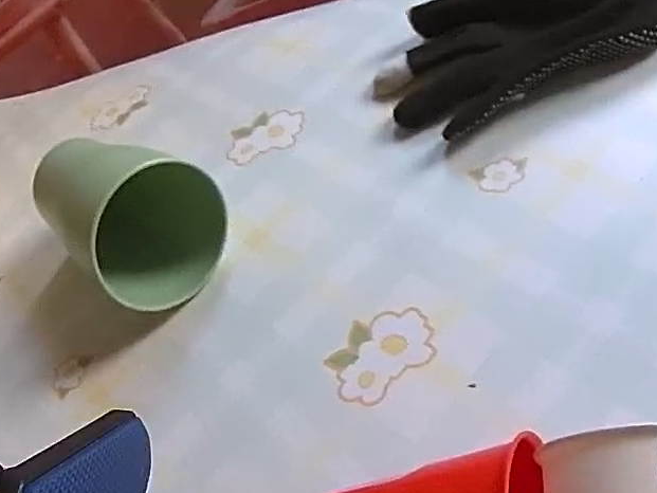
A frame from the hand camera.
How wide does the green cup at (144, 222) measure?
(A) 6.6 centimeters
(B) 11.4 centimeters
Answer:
A
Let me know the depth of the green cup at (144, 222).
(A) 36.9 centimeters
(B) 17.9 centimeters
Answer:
A
